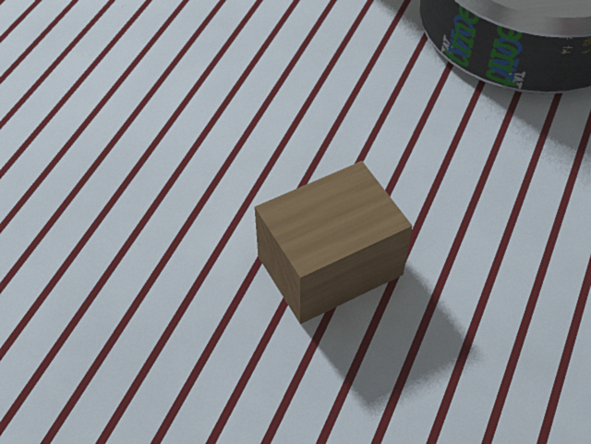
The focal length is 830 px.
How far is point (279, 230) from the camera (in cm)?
23.5
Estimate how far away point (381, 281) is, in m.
0.252
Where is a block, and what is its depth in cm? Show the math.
Location: (331, 240)
Edge pixels: (267, 270), (398, 207)
Apparent size = sqrt((398 - 267)^2 + (270 - 207)^2) = 145 px
True size: about 4.4 cm
Distance = focal length * true size / apparent size = 830 * 4.4 / 145 = 25.2 cm
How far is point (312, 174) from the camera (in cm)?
28.0
